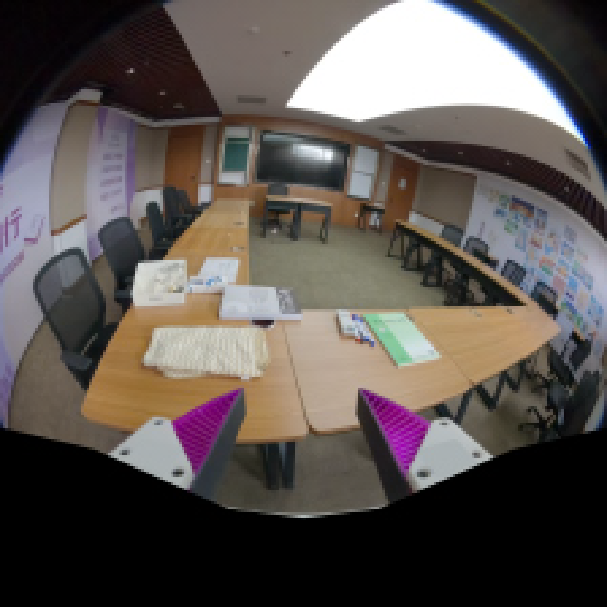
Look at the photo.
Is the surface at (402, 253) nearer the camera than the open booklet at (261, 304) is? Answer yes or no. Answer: no
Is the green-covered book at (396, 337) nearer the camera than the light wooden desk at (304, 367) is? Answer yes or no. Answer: no
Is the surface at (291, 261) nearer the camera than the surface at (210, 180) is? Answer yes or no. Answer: yes
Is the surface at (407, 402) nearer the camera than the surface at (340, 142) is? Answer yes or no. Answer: yes
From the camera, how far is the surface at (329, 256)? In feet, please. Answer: 12.6 ft
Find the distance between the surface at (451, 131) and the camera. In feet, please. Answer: 8.6 ft
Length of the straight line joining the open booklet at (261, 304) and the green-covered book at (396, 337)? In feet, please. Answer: 1.7 ft
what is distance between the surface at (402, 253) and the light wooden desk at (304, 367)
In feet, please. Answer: 15.1 ft
